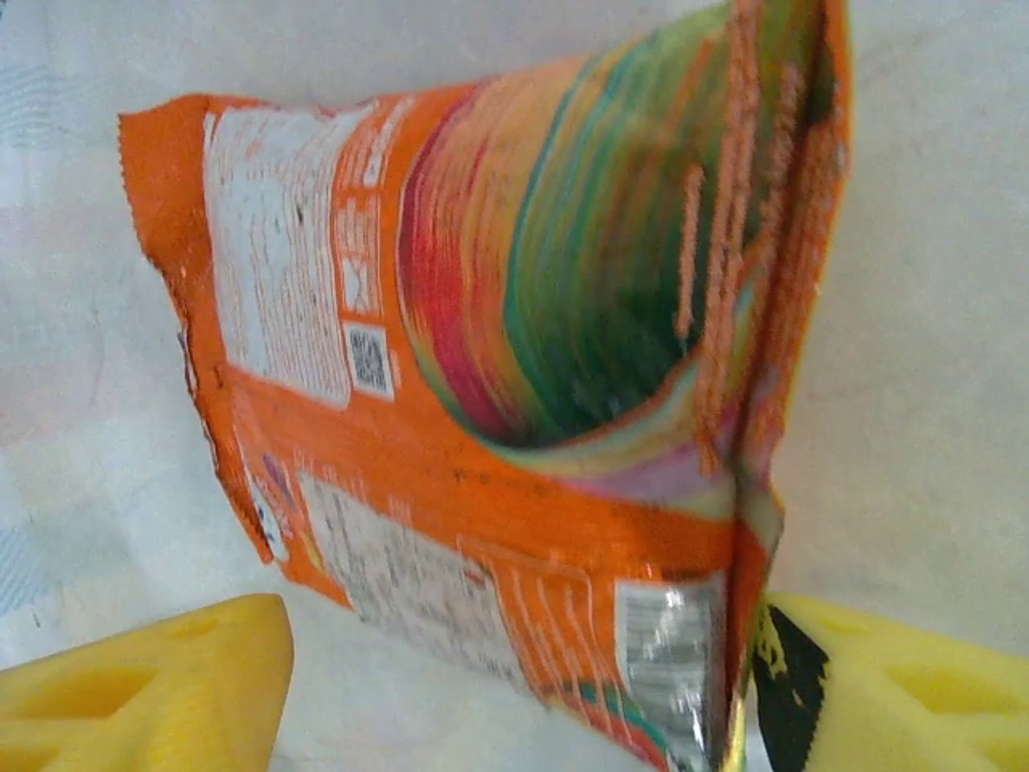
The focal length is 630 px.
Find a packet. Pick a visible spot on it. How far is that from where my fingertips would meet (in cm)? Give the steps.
Where the fingertips would meet: at (517, 626), depth ~ 9.3 cm
Packet: at (494, 312), depth ~ 8.7 cm
Ahead = object depth - fingertip depth = 8.7 - 9.3 = -0.6 cm
Right of the fingertips ~ -0.3 cm
Down from the fingertips ~ -4.5 cm
Straight-line distance = sqrt(ahead**2 + right**2 + down**2) = sqrt((-0.6)**2 + (-0.3)**2 + (-4.5)**2) = 4.5 cm
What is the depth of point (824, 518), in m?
0.103
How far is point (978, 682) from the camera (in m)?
0.068
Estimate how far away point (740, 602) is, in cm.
8.9
